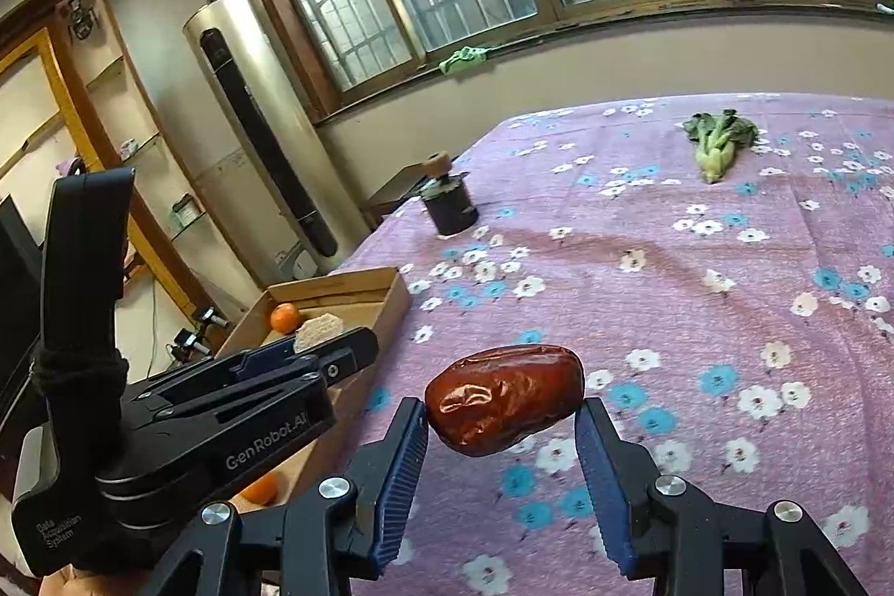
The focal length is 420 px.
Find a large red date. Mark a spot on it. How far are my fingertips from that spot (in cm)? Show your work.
Where the fingertips would meet: pixel (502, 415), depth ≈ 12.9 cm
Large red date: pixel (504, 401), depth ≈ 11.2 cm
Forward = object depth - fingertip depth = 11.2 - 12.9 = -1.7 cm
Right of the fingertips ≈ 0.0 cm
Down from the fingertips ≈ -0.9 cm
Distance = sqrt(forward^2 + right^2 + down^2) = sqrt((-1.7)^2 + 0.0^2 + (-0.9)^2) = 1.9 cm
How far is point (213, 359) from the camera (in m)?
0.170
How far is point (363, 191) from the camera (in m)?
2.168
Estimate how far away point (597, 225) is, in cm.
39.5
